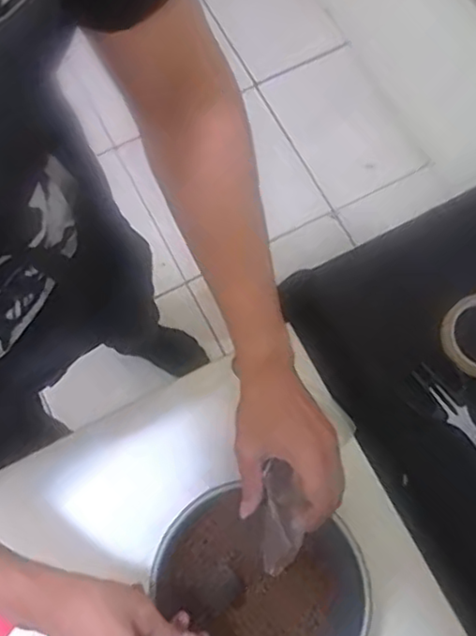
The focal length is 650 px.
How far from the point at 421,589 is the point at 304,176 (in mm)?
1064

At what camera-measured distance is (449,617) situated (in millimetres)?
681

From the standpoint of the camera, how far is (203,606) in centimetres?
65.3

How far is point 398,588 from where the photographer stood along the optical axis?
2.284ft

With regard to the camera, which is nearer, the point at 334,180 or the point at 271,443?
the point at 271,443

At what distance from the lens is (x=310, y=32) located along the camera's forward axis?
1.637m

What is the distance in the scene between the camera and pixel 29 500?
0.700 m

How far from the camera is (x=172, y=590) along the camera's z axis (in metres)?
0.651

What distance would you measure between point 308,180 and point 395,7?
418mm

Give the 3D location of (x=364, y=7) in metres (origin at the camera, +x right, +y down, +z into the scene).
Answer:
(0.297, -0.726, 1.511)

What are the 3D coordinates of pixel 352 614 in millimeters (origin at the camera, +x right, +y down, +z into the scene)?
(110, 283, 626)

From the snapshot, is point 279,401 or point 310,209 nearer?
point 279,401

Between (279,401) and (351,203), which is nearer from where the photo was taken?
(279,401)

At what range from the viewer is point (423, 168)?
1.520 meters

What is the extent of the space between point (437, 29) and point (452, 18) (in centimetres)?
5.6

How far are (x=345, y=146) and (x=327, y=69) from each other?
0.202m

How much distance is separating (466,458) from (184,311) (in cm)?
85.1

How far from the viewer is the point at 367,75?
1.578 meters

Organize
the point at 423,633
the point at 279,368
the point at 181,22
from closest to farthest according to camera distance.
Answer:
the point at 181,22 → the point at 279,368 → the point at 423,633

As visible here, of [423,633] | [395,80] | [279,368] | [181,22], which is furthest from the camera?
[395,80]

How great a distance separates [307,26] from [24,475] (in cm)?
135.8

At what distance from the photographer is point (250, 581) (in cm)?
66.8

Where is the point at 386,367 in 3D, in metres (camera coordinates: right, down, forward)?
(0.168, 0.055, 0.738)
